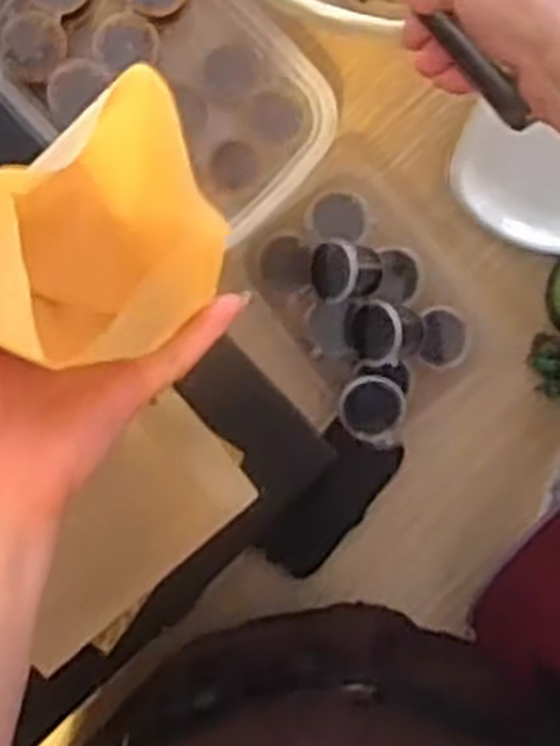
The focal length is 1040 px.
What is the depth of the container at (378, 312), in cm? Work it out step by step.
Edge pixels: (262, 223), (440, 402)
Actual size ≈ 16.2 cm
Apparent size = √((440 − 262)² + (402 − 223)²) = 252 px
Distance = focal length × actual size ÷ apparent size = 1040 × 16.2 ÷ 252 = 66.9 cm
